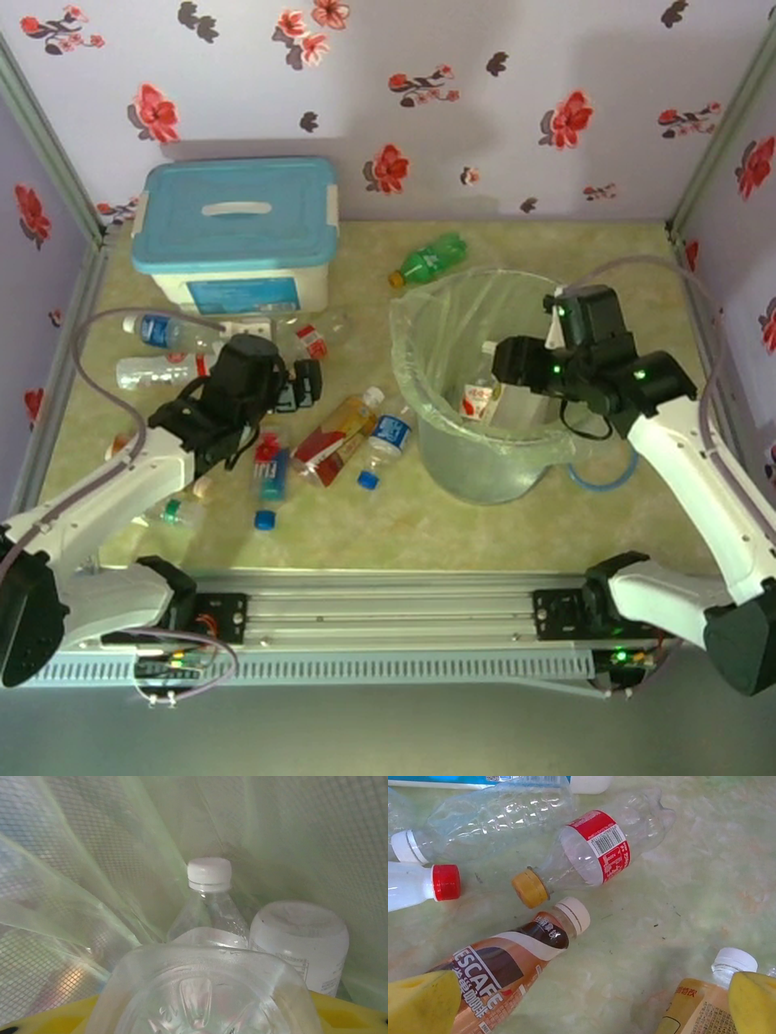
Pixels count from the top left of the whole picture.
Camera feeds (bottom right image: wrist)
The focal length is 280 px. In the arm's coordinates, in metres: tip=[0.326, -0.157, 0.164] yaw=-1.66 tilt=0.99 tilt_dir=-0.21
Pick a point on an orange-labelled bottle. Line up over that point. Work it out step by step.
Orange-labelled bottle: at (697, 1016)
Going straight down, the gripper lands at: (560, 999)
Offset right in the image ≈ 0.084 m
Offset up in the image ≈ -0.013 m
Image right, in the arm's axes = (cos(yaw), sin(yaw)) = (cos(-1.66), sin(-1.66)) = (-0.089, -0.996)
Image up, in the arm's axes = (-sin(yaw), cos(yaw)) = (0.996, -0.089)
Move = offset right × image right + offset up × image up = 0.084 × (-0.089, -0.996) + (-0.013) × (0.996, -0.089) = (-0.020, -0.083) m
New position = tip + move = (0.326, -0.157) + (-0.020, -0.083) = (0.306, -0.240) m
Length of the move = √((-0.020)² + (-0.083)²) = 0.085 m
Lined up before moving (within 0.02 m)? 0.085 ≥ 0.02, so no
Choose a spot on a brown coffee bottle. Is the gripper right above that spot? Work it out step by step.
Brown coffee bottle: at (498, 966)
Going straight down, the gripper lands at: (560, 999)
Offset right in the image ≈ -0.045 m
Offset up in the image ≈ 0.014 m
Image right, in the arm's axes = (cos(yaw), sin(yaw)) = (cos(-1.66), sin(-1.66)) = (-0.089, -0.996)
Image up, in the arm's axes = (-sin(yaw), cos(yaw)) = (0.996, -0.089)
Move = offset right × image right + offset up × image up = -0.045 × (-0.089, -0.996) + 0.014 × (0.996, -0.089) = (0.018, 0.044) m
New position = tip + move = (0.326, -0.157) + (0.018, 0.044) = (0.344, -0.113) m
Length of the move = √(0.018² + 0.044²) = 0.048 m
Lined up (within 0.02 m)? 0.048 ≥ 0.02, so no
